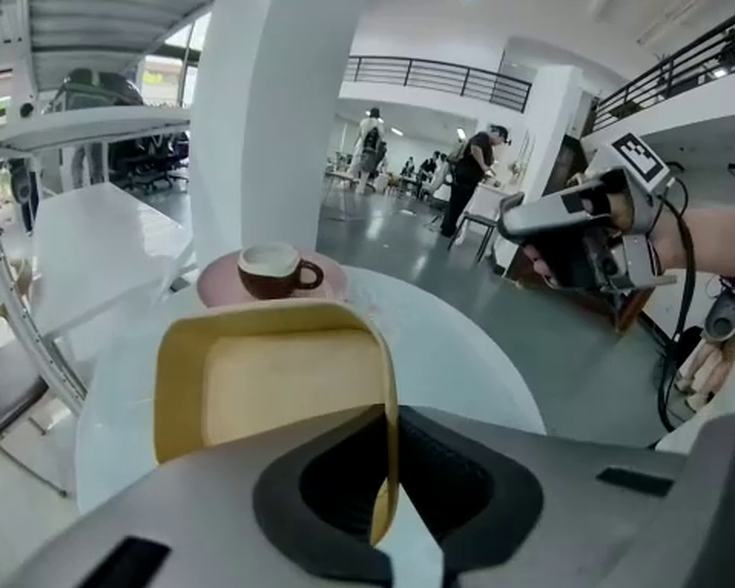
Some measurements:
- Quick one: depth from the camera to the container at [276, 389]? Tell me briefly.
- 0.141 m.
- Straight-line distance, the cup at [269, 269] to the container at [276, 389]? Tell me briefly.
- The distance is about 0.240 m.
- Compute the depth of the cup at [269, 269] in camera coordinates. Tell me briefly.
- Maybe 0.341 m.
